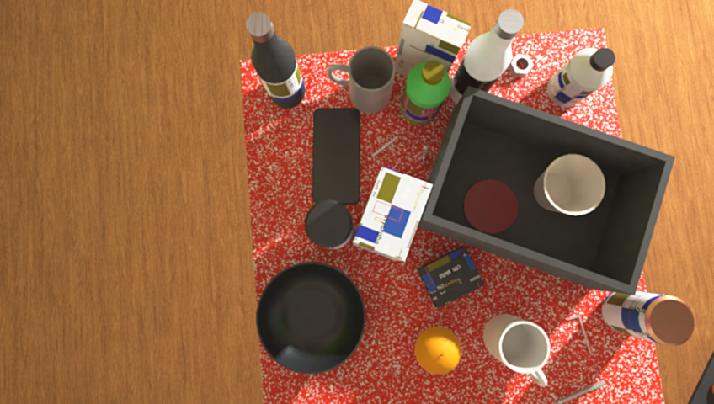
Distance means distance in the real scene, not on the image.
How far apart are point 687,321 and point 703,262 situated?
1.28m

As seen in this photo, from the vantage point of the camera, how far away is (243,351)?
1.62 meters

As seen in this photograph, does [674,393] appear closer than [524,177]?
No

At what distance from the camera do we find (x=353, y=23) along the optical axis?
1.76 meters

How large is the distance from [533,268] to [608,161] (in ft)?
0.66

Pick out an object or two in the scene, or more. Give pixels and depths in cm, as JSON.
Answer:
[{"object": "box", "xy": [428, 38], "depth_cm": 64.0}, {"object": "can", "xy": [329, 225], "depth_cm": 64.6}]

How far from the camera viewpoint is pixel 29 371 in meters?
1.62

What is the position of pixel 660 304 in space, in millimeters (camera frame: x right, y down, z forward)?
(403, 136, 633)

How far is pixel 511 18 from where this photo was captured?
1.850ft

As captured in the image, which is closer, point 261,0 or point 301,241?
point 301,241

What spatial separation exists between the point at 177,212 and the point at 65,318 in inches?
20.50

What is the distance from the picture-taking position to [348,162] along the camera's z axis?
77.1cm

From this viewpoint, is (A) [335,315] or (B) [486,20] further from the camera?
(B) [486,20]

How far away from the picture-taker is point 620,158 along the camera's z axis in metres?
0.70

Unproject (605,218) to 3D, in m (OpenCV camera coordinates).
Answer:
(0.399, 0.026, 0.765)

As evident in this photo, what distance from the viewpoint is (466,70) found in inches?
26.64

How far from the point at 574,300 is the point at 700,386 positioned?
125.3 cm

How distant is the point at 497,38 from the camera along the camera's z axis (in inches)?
23.03
